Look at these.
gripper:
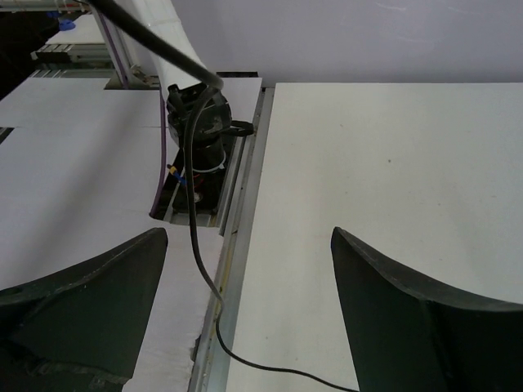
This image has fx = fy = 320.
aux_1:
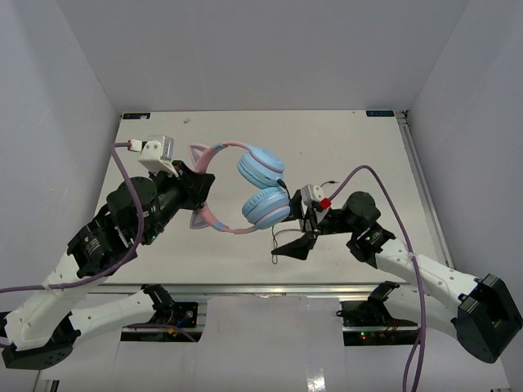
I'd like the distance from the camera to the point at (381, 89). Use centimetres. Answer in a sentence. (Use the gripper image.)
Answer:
The camera is separated from the point at (381, 89) by 66.4 cm.
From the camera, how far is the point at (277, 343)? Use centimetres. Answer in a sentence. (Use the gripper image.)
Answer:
The photo places the point at (277, 343) at a depth of 34.8 cm.
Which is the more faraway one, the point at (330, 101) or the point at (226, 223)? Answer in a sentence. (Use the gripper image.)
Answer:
Of the point at (330, 101) and the point at (226, 223), the camera is farther from the point at (330, 101).
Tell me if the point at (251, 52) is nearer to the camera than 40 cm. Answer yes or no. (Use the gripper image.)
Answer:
no
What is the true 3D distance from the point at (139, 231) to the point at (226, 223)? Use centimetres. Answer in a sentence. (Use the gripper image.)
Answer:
The 3D distance between the point at (139, 231) and the point at (226, 223) comes to 12.7 cm.
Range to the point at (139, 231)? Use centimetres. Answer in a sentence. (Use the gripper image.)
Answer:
The range from the camera to the point at (139, 231) is 46.4 cm.
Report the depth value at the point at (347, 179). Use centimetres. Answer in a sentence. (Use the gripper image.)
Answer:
The point at (347, 179) has a depth from the camera of 50.2 cm.
